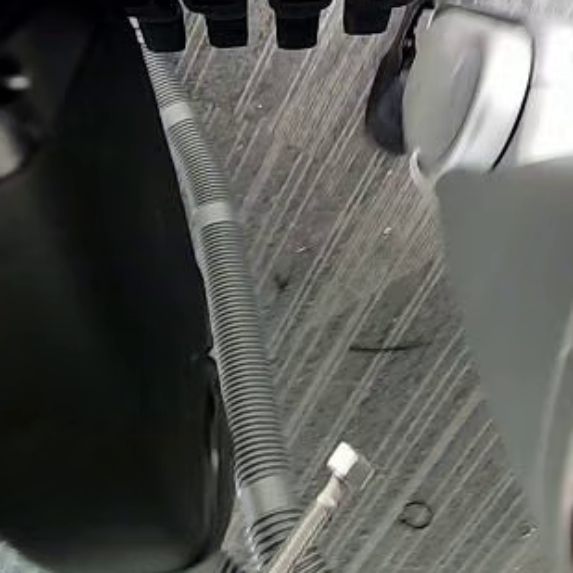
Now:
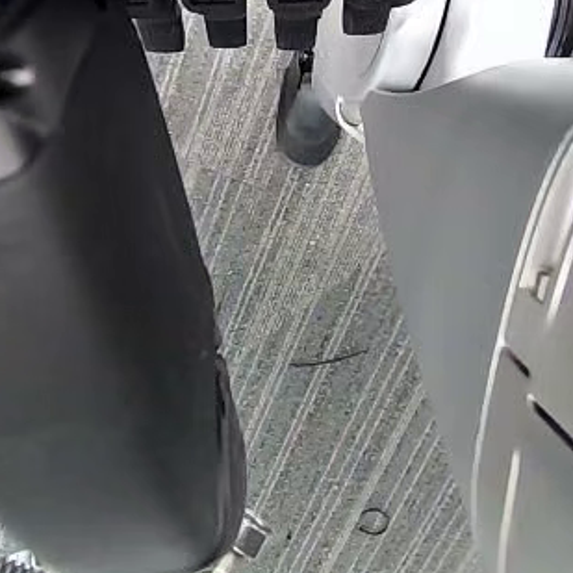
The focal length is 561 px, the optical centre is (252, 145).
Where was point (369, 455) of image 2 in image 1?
[420, 448]
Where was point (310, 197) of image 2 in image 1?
[391, 184]
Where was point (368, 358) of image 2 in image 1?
[429, 351]
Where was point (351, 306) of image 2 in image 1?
[419, 298]
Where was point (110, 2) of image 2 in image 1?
on the gripper
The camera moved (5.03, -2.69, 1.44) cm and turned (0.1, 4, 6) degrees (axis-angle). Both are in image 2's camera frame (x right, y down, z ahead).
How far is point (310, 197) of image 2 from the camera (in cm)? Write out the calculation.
Same point in image 1: (391, 184)
Lens distortion: small
With the camera's turn undone = (391, 184) rotated by (-0.1, -4, -6) degrees = (353, 172)
Disparity in x = 353 - 310 = 43 px
Pixels from centre = 353 - 252 = 101 px
Depth = (focal length * move right - pixels from centre * move ahead) / disparity = (561 * 5.03 - 101 * 1.44) / 43 = (2821.83 - 145.44) / 43 = 2676.39 / 43 = 62.2 cm
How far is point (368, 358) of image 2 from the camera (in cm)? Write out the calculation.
Same point in image 1: (429, 351)
Lens distortion: small
With the camera's turn undone = (429, 351) rotated by (-0.1, -4, -6) degrees = (407, 331)
Disparity in x = 407 - 368 = 39 px
Pixels from centre = 407 - 252 = 155 px
Depth = (focal length * move right - pixels from centre * move ahead) / disparity = (561 * 5.03 - 155 * 1.44) / 39 = (2821.83 - 223.2) / 39 = 2598.63 / 39 = 66.6 cm
